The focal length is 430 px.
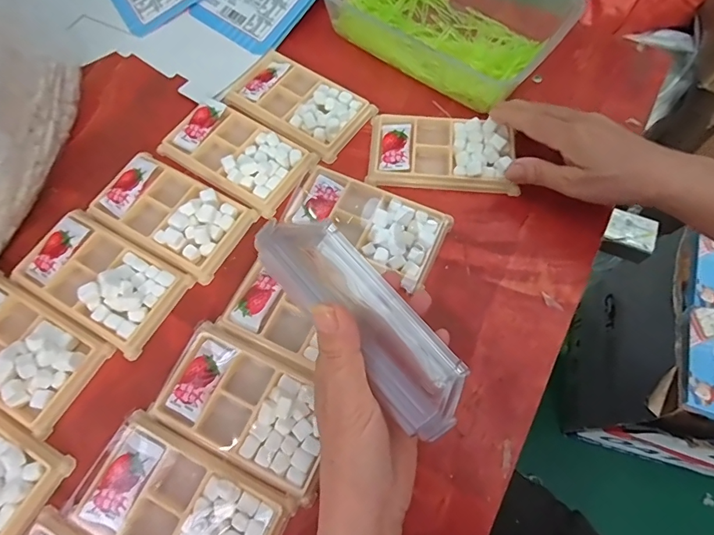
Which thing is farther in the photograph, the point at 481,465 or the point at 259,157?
the point at 259,157

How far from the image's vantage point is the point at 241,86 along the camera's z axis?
43.6 centimetres

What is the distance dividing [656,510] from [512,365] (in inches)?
33.01

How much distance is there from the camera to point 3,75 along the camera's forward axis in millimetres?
323

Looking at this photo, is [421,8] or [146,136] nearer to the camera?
[146,136]

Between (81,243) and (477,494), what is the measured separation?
37.2cm

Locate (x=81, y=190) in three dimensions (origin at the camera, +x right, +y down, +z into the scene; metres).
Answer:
(-0.259, -0.072, 0.404)

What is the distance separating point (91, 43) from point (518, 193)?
474 millimetres

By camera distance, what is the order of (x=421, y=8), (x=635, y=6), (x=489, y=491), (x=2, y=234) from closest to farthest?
(x=489, y=491) < (x=2, y=234) < (x=421, y=8) < (x=635, y=6)

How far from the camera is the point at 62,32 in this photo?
470 millimetres

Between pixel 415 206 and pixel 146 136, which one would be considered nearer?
pixel 415 206

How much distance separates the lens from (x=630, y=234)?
1.378 feet

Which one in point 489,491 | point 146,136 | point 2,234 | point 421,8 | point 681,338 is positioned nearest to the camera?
point 489,491

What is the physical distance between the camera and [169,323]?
0.35 m

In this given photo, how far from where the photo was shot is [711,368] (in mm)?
575

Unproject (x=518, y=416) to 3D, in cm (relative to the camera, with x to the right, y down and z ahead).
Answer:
(11.9, 11.0, 31.8)

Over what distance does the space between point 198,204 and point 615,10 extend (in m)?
0.83

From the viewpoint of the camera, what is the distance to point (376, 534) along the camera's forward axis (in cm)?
21.7

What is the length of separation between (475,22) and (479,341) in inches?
13.86

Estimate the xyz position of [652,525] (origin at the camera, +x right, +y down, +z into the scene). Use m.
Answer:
(0.593, 0.520, 0.865)

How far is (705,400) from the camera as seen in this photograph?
56.1 cm

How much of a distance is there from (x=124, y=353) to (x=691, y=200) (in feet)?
1.43

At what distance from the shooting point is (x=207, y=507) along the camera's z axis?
289 mm
